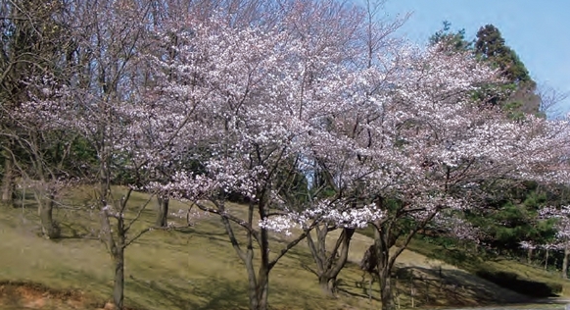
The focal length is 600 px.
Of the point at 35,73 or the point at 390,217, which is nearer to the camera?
the point at 35,73

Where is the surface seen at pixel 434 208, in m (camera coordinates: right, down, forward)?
(3.19, 1.14, 12.80)

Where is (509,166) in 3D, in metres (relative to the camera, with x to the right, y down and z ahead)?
(4.95, 0.25, 13.19)

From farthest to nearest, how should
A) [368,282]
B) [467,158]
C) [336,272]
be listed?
[368,282], [336,272], [467,158]

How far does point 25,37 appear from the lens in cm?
1167

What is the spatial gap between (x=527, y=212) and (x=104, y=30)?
47.9 feet

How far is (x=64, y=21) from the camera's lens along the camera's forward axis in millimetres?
11400

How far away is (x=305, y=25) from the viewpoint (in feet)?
44.3

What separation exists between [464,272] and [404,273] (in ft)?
9.70

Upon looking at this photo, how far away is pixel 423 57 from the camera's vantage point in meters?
13.4

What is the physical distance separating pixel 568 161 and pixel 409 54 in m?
6.88

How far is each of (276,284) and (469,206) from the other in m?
5.32

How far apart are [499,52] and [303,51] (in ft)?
73.7

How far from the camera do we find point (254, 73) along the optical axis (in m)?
10.7

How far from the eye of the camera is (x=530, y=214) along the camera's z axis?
1934 cm

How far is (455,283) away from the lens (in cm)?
2115

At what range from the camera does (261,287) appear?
1157 cm

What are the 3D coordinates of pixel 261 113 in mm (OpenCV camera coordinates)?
(-413, -747, 10750)

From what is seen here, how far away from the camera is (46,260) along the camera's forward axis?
12.7m

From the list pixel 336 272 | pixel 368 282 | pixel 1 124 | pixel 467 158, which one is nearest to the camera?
pixel 1 124

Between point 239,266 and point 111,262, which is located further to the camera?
point 239,266

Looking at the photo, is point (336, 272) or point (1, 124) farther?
point (336, 272)

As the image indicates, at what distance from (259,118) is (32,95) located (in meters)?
4.30
